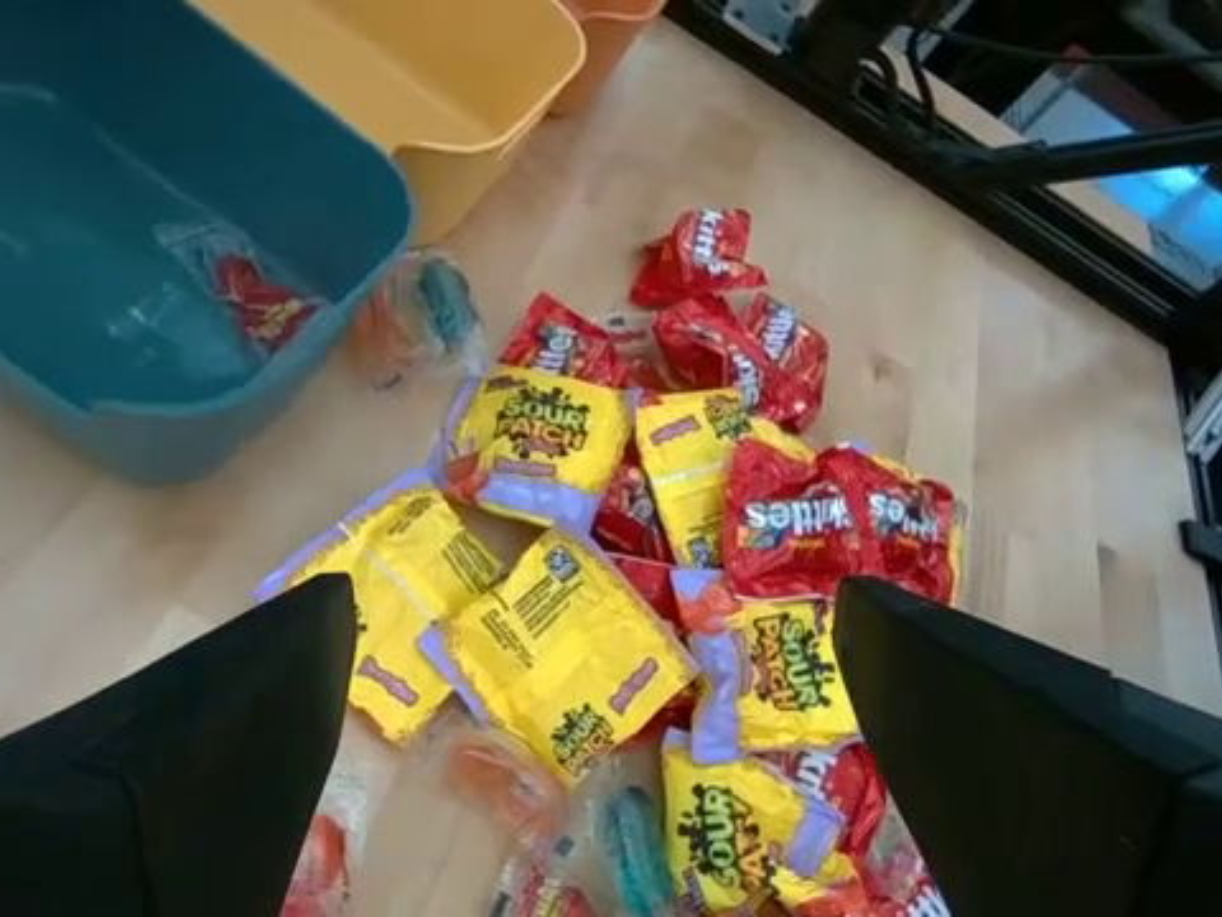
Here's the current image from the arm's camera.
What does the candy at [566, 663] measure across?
Around 7.0 cm
